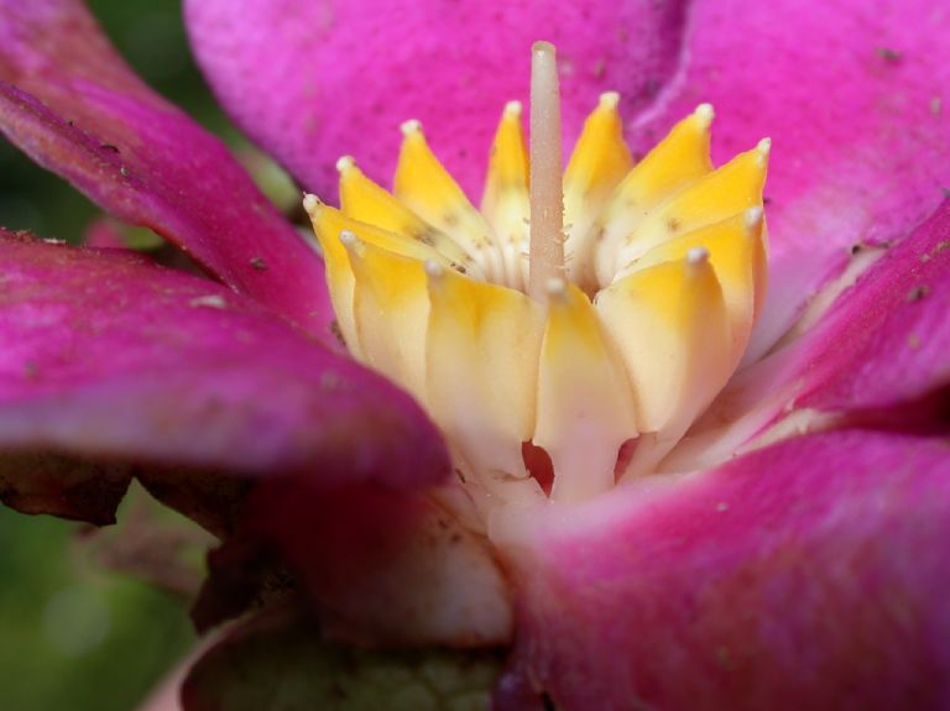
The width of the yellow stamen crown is 1.6 cm.
